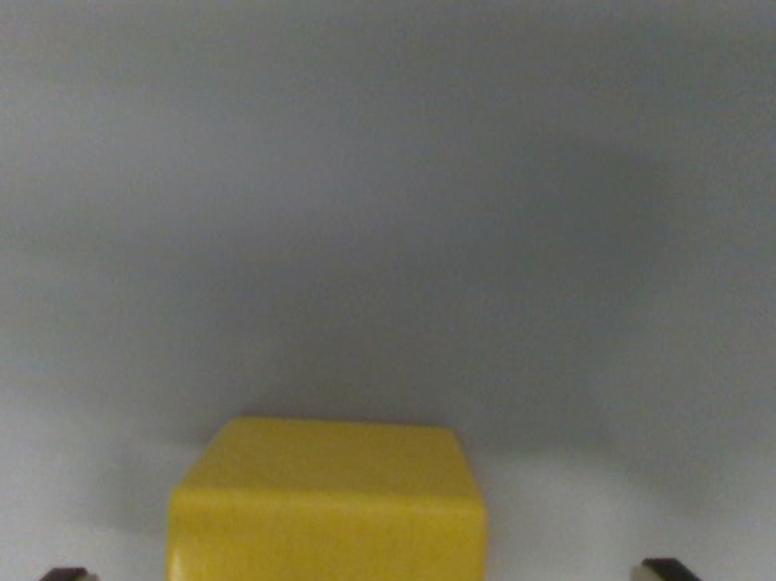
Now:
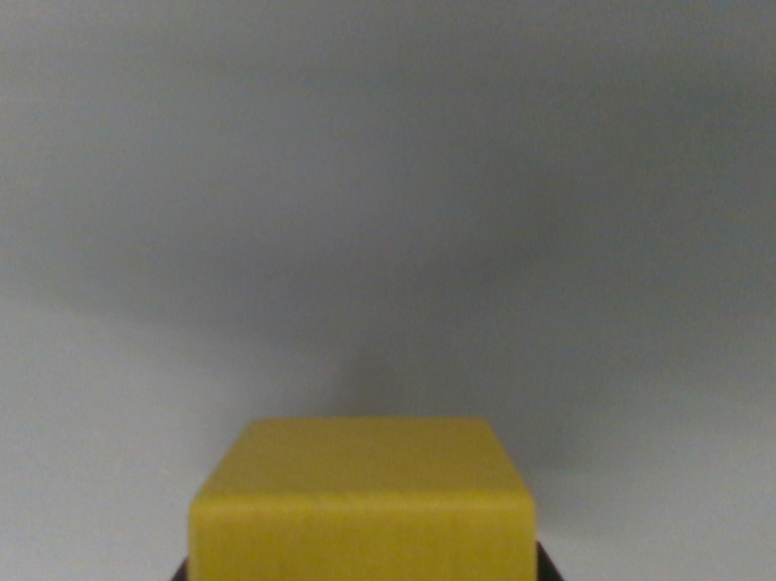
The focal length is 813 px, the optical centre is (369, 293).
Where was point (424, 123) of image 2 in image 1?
[404, 76]
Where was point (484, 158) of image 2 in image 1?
[472, 116]
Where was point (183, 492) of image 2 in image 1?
[137, 492]
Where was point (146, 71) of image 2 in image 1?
[91, 18]
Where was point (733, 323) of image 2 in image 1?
[753, 301]
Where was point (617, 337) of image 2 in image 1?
[623, 317]
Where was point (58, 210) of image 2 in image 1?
out of view
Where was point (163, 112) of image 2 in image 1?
[111, 65]
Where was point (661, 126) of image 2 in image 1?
[672, 78]
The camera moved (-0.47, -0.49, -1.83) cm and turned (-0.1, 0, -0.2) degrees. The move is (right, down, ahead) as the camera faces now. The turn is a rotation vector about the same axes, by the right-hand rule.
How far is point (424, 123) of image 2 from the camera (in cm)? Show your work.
In image 1: (404, 76)
Lens distortion: small
Corrected for the turn = (404, 76) rotated by (0.1, 0, 0.2) degrees = (405, 75)
Shift in y = 75 - 123 = -48 px
Pixels from centre = 75 - 293 = -218 px
Depth = (focal length × move down - pixels from centre × move ahead) / shift = (813 × (-0.49) - (-218) × (-1.83)) / (-48) = (-398.37 - 398.94) / (-48) = -797.31 / (-48) = 16.6 cm
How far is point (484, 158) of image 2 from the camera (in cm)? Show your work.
In image 1: (472, 116)
Lens distortion: small
Corrected for the turn = (472, 116) rotated by (0.1, 0, 0.2) degrees = (473, 115)
Shift in y = 115 - 158 = -43 px
Pixels from centre = 115 - 293 = -178 px
Depth = (focal length × move down - pixels from centre × move ahead) / shift = (813 × (-0.49) - (-178) × (-1.83)) / (-43) = (-398.37 - 325.74) / (-43) = -724.11 / (-43) = 16.8 cm
